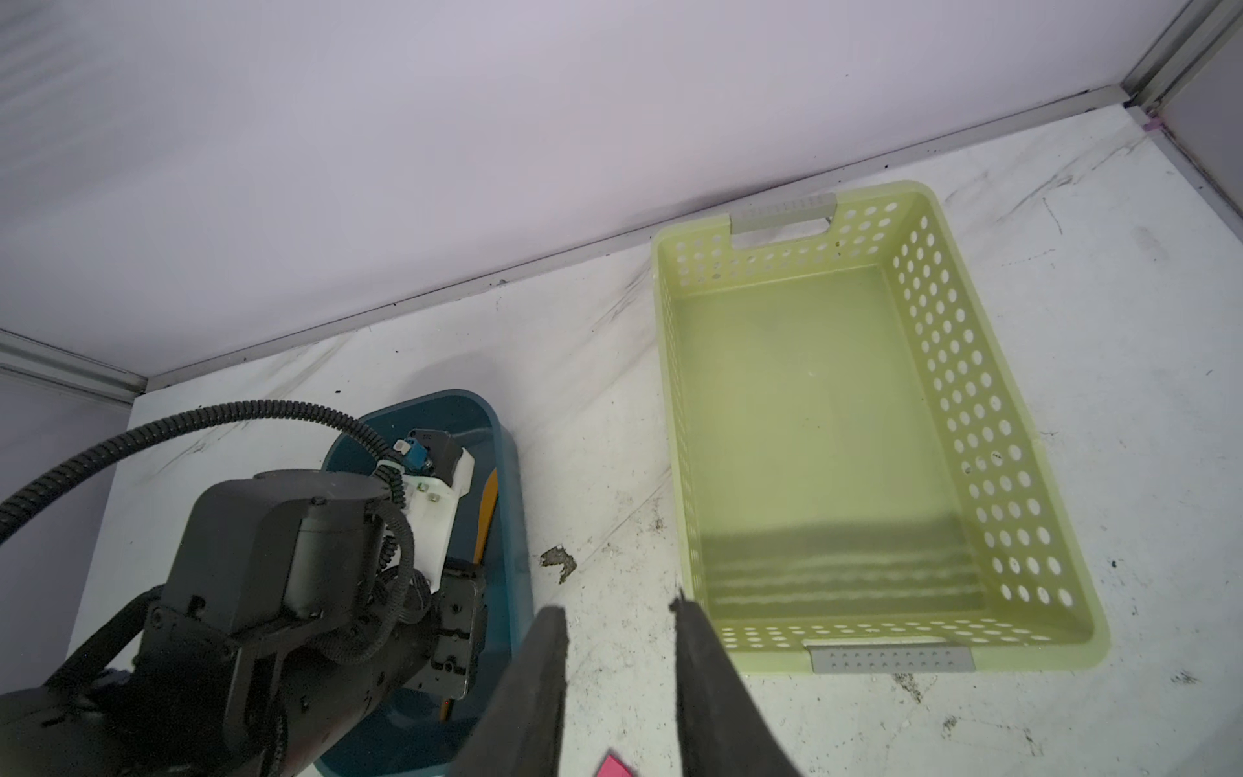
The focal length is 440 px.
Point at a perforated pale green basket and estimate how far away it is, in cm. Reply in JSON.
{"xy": [878, 538], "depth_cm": 32.1}
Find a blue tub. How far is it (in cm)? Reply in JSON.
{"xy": [403, 743], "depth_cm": 32.4}
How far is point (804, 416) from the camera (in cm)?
36.0
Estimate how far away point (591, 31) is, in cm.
31.4
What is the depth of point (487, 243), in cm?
47.1
